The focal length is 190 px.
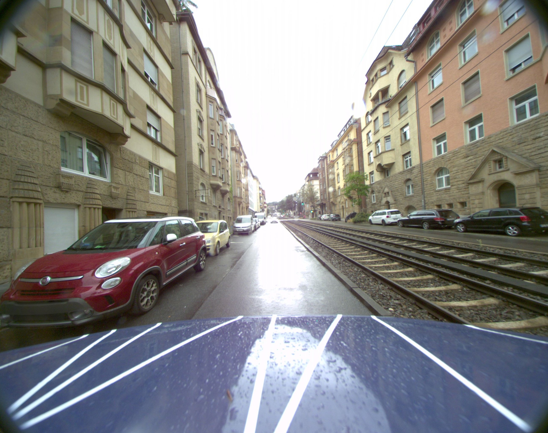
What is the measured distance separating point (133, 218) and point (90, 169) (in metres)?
2.51

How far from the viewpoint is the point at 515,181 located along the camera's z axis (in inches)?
501

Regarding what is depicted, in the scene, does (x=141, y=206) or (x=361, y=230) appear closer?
(x=141, y=206)

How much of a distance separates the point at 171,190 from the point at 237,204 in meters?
23.0

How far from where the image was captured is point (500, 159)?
13.5 m

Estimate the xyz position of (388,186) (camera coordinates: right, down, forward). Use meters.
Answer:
(15.75, -4.49, 26.80)

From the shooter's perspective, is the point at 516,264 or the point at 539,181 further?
the point at 539,181

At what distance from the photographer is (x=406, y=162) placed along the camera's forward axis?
2362 cm

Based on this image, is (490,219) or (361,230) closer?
(490,219)

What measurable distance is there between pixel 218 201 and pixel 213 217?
9.61 feet

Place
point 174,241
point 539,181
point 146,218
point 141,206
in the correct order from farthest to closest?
point 539,181 → point 146,218 → point 141,206 → point 174,241

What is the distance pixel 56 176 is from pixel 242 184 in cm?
3335

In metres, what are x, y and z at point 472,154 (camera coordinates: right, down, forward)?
(15.90, -5.20, 15.49)

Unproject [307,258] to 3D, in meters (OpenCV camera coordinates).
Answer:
(1.27, 1.56, 7.61)

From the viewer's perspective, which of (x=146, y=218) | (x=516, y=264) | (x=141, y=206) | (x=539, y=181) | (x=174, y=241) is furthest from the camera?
(x=539, y=181)

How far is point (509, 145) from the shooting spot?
13044mm

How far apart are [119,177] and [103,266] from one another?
24.8ft

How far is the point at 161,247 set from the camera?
3.77 metres

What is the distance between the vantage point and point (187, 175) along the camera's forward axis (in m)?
16.6

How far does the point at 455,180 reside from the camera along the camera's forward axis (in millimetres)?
17051

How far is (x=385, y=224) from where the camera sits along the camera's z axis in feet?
65.6

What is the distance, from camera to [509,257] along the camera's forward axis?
6.09 meters

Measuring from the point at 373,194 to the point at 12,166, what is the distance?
117 ft
